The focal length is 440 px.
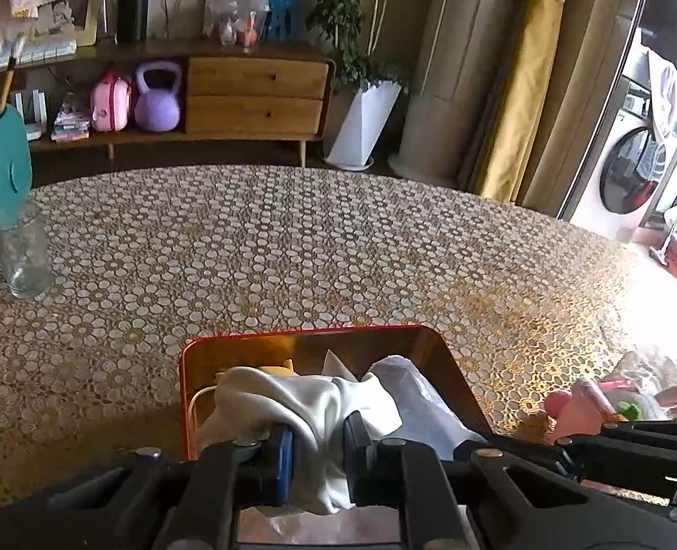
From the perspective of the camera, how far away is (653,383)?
361 mm

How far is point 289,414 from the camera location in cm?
12.5

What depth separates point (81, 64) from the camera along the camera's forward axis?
1326 millimetres

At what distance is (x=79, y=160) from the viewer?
1.50 metres

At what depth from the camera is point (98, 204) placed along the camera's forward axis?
476 millimetres

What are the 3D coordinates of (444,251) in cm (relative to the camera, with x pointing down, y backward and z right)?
(-2.9, -52.3, 12.8)

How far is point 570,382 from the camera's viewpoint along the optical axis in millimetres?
387

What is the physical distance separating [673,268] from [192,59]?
104.74 inches

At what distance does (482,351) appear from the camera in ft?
1.30

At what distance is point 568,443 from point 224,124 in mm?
1562

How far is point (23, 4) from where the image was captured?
41.98 inches

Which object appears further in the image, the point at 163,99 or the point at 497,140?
the point at 497,140

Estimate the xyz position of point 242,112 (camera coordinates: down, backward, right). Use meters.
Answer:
(-0.594, -1.490, -0.337)

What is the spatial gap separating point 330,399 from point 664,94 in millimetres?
2156

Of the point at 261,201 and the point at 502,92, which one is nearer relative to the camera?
the point at 261,201

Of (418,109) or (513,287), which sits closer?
(513,287)

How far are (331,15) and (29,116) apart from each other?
1238mm

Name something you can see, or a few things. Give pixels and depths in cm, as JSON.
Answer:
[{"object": "patterned table", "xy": [293, 254], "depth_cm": 46.1}, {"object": "white cloth", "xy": [305, 395], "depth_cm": 13.2}]
